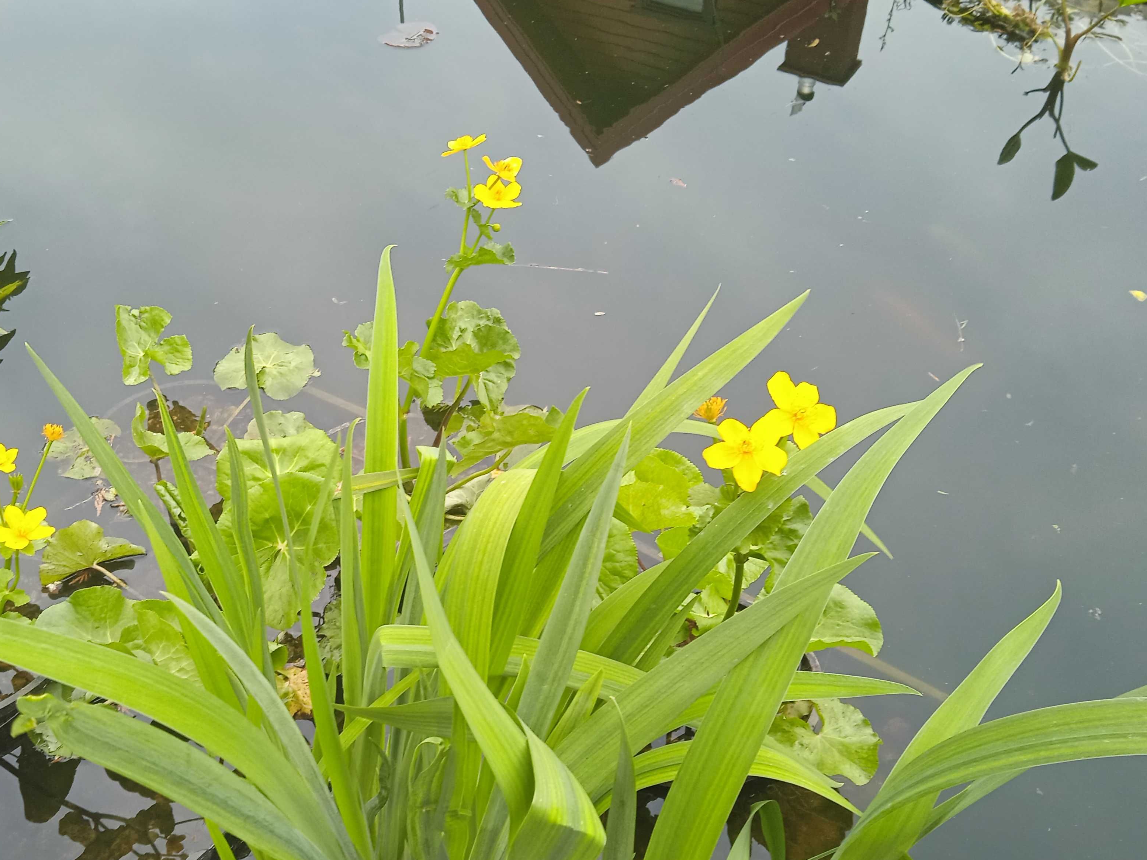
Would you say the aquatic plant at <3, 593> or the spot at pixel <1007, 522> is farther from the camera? the spot at pixel <1007, 522>
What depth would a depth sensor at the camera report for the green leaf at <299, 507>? 94.1 centimeters
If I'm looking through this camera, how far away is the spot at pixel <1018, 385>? 127.8 centimeters
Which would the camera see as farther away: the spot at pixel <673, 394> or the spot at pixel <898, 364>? the spot at pixel <898, 364>
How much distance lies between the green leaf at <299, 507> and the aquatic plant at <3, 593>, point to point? 23.4 centimeters
